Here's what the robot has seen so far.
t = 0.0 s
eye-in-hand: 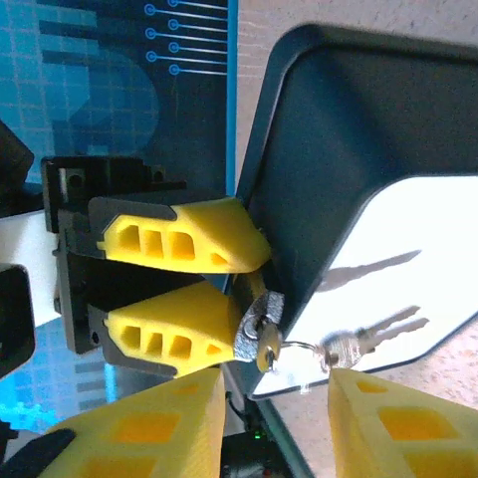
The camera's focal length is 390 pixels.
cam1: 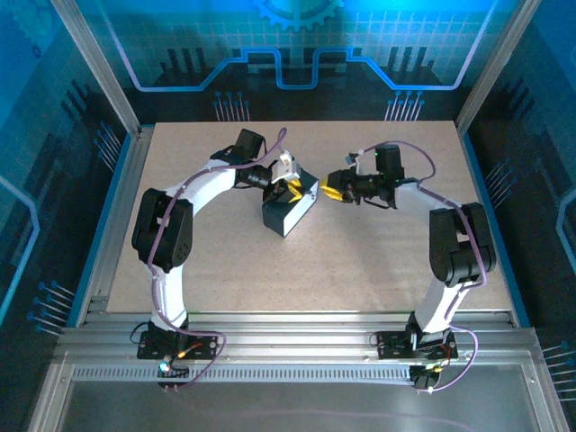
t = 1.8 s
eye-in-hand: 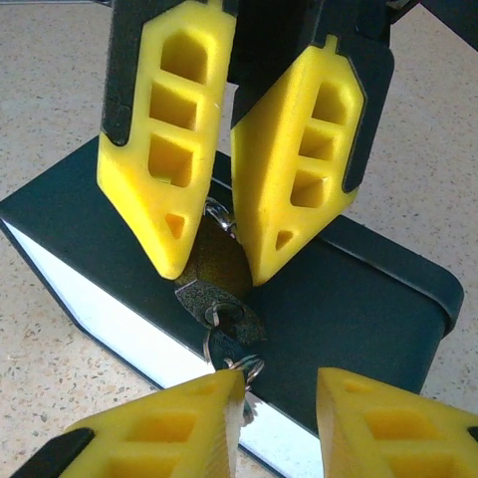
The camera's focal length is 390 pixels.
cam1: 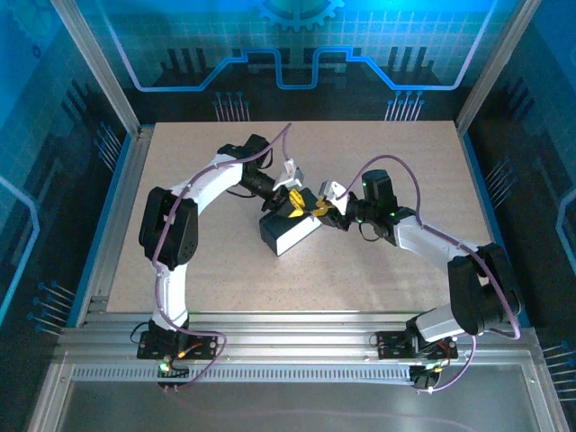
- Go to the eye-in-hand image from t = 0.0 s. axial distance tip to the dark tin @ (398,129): 4.1 cm
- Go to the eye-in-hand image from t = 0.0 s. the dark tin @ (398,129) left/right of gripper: Right
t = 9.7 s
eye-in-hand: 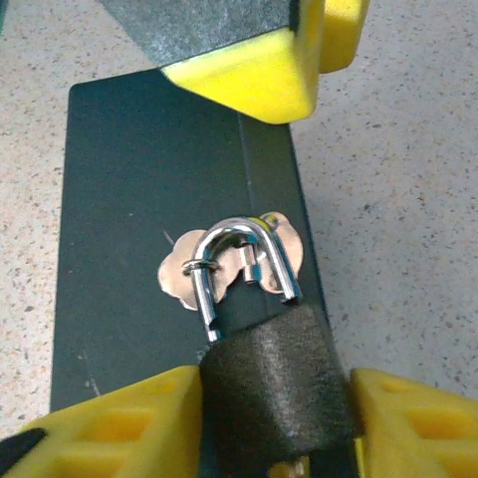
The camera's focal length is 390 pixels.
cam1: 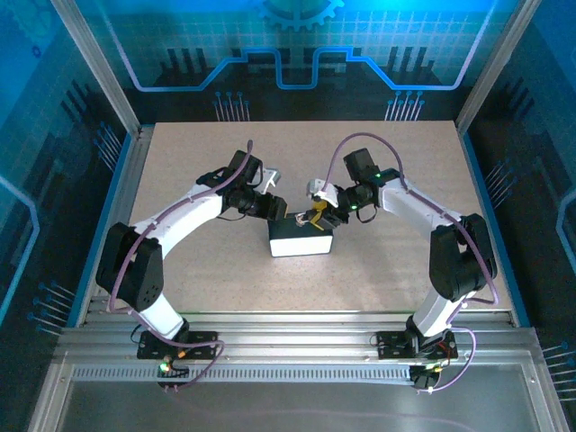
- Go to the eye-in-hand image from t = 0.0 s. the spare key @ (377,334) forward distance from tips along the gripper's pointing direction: 6.6 cm
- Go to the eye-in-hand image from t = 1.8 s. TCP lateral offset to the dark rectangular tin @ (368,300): Right by 3.2 cm
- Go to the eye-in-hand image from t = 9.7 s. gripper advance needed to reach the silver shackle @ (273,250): 1.9 cm
